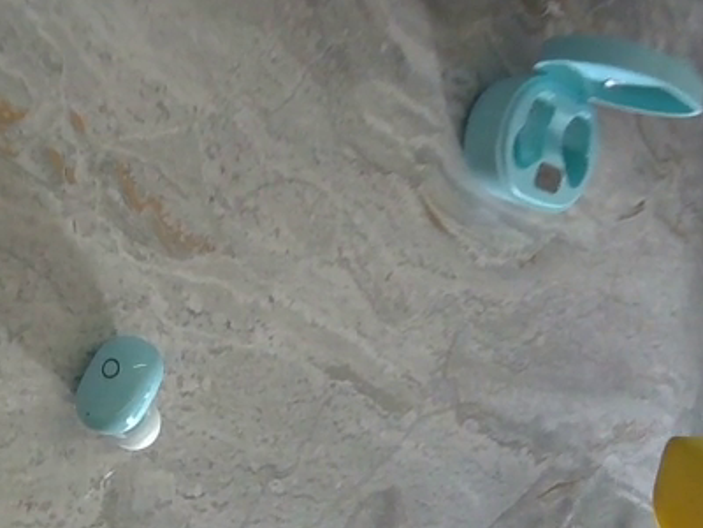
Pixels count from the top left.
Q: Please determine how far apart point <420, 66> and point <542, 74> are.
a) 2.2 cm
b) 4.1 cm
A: b)
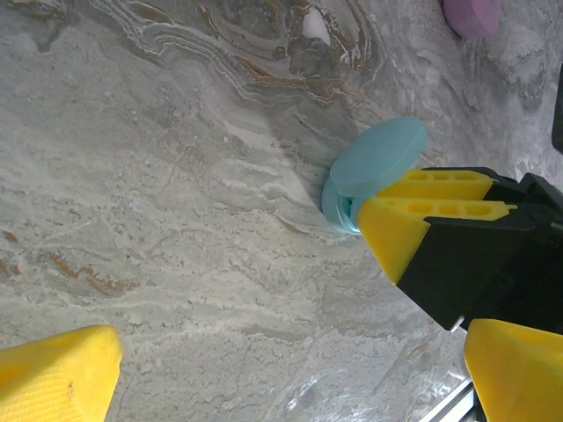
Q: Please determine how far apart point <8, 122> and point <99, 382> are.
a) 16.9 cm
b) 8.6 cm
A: b)
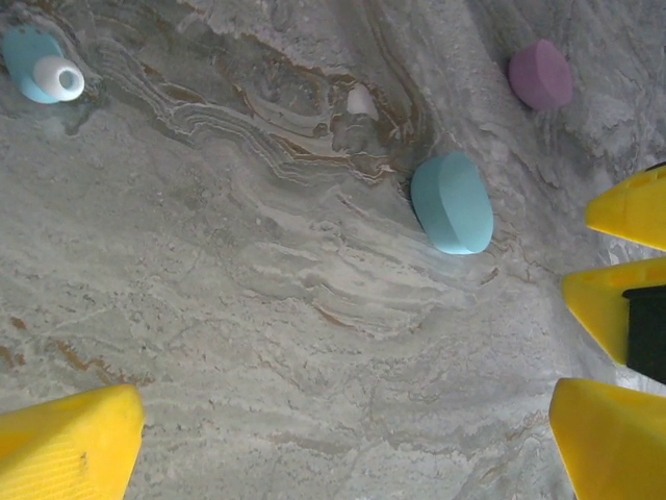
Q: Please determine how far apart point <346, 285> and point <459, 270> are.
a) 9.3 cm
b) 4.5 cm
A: a)
